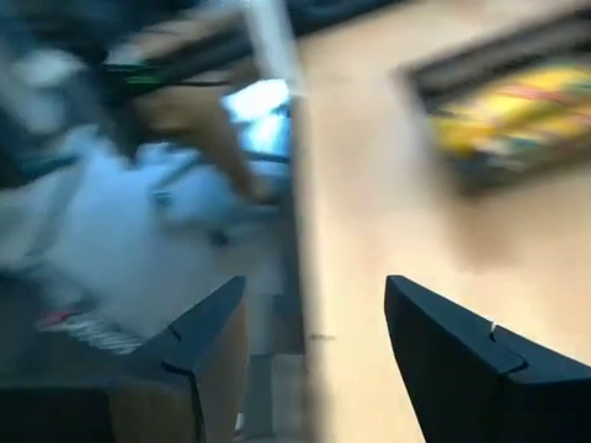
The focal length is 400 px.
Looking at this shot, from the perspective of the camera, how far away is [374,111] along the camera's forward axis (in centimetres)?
37.1

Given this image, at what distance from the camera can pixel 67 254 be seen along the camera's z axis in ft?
5.797

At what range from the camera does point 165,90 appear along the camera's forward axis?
543 mm

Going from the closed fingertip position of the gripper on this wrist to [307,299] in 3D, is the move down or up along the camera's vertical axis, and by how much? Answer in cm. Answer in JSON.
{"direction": "down", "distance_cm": 3.6}

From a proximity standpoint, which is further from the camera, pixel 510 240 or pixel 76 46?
pixel 76 46

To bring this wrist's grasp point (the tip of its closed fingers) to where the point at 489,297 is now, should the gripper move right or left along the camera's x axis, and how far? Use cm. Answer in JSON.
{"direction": "right", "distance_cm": 10.7}

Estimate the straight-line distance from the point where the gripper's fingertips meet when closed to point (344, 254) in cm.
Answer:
18.4

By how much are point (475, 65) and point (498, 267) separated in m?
0.154

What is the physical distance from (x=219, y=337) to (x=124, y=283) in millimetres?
1606

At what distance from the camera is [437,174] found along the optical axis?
1.000 feet

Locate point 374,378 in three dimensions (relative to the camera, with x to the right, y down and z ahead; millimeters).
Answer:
(47, 92, 235)

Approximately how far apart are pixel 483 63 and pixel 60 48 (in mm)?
474

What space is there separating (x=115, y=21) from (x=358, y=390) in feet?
1.749

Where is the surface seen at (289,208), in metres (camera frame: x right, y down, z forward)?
(-0.005, -0.011, 0.335)

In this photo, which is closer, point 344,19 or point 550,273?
point 550,273

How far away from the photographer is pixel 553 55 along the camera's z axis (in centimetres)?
29.6

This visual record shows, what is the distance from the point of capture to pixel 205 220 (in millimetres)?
1568

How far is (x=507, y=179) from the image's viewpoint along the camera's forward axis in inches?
10.39

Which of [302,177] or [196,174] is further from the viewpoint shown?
[196,174]

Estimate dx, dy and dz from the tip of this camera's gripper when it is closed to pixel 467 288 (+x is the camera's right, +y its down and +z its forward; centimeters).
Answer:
(9.7, 2.3, 13.8)

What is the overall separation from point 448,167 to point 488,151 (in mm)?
39

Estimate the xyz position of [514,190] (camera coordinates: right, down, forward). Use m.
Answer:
(0.150, -0.022, 0.275)

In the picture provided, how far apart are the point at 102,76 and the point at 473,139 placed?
0.470 meters

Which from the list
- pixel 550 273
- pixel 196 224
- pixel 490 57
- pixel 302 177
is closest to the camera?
pixel 550 273

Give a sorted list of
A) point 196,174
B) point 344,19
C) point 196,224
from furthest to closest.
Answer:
point 196,174 > point 196,224 > point 344,19

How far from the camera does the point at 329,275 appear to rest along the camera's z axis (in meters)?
0.286

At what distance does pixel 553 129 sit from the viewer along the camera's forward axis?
262 millimetres
